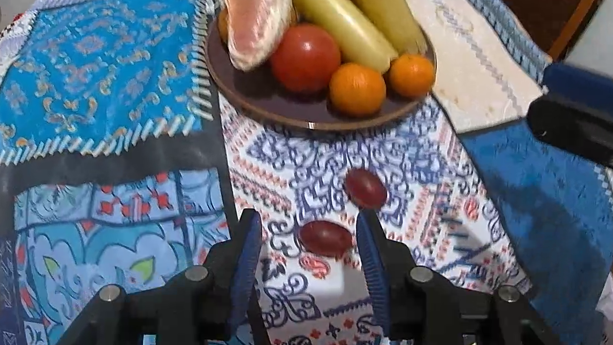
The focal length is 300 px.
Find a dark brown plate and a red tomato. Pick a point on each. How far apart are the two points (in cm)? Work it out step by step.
Dark brown plate: at (261, 104), depth ≈ 20.0 cm
Red tomato: at (305, 58), depth ≈ 18.9 cm
Difference in the image plane ≈ 4.1 cm
Depth difference = 20.0 − 18.9 = 1.1 cm
Distance = √(difference in the image plane² + depth difference²) = √(4.1² + 1.1²) = 4.2 cm
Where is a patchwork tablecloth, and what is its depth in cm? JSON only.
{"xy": [105, 80], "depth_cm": 20.6}
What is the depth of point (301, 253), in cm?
15.8
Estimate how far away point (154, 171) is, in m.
0.175
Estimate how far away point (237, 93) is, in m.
0.200
